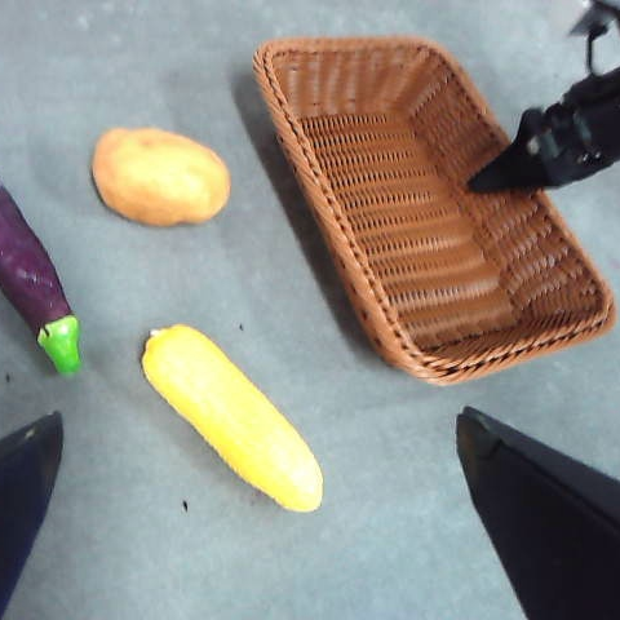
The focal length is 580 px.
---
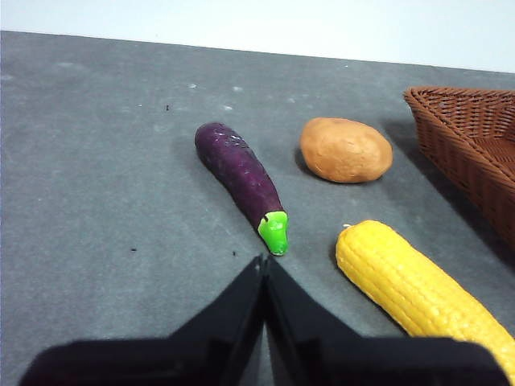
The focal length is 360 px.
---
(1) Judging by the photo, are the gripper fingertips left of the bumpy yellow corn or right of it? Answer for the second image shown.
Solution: left
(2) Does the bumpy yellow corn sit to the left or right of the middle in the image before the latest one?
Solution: left
